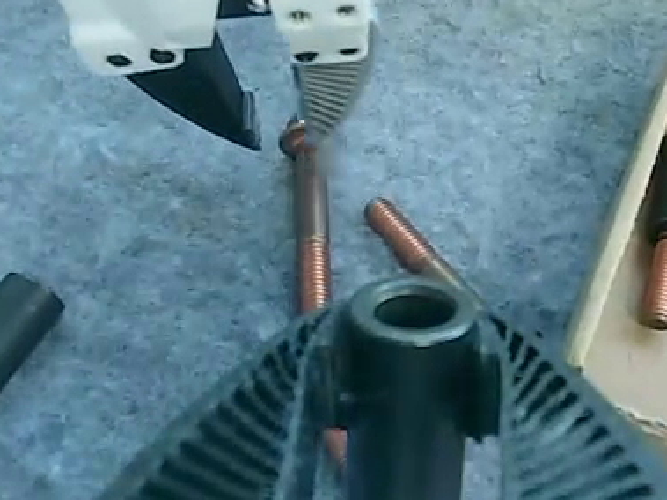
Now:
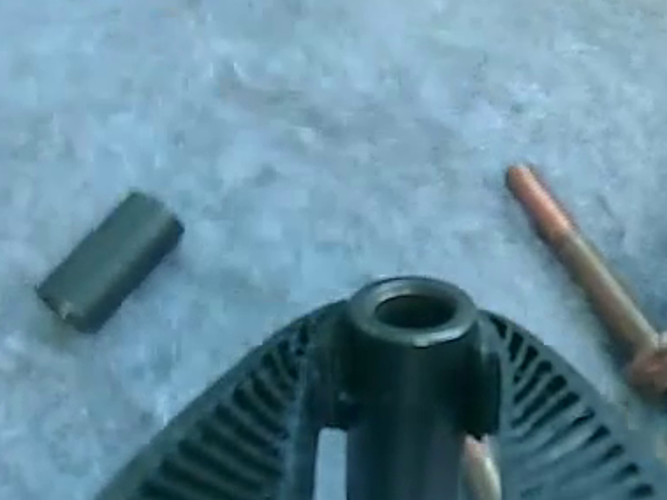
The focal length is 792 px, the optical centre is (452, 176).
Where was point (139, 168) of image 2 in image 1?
[15, 253]
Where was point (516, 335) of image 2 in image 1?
on the gripper
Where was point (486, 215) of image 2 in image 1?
[350, 252]
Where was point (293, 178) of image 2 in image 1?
[166, 245]
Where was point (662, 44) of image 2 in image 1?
[500, 79]
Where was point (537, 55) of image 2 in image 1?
[388, 102]
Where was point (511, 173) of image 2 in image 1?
[370, 210]
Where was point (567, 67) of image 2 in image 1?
[416, 110]
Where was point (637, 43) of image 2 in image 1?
[478, 80]
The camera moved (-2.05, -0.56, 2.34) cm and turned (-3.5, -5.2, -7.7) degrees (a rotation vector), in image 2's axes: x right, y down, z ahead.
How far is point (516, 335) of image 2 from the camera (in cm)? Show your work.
Same point in image 1: it moves with the camera, so can't triangulate
Depth by eye ≈ 11.5 cm
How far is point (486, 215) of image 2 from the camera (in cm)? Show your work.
Same point in image 1: (350, 252)
Lens distortion: small
With the camera's turn undone = (350, 252) rotated by (3.5, 5.2, 7.7) degrees = (417, 194)
Parallax in x = 417 − 486 = -69 px
Pixels from centre = 417 − 452 = -35 px
Depth = (focal length × move right − pixels from centre × move ahead) / parallax = (792 × (-2.05) − (-35) × 2.34) / (-69) = (-1623.6 − (-81.9)) / (-69) = -1541.7 / (-69) = 22.3 cm
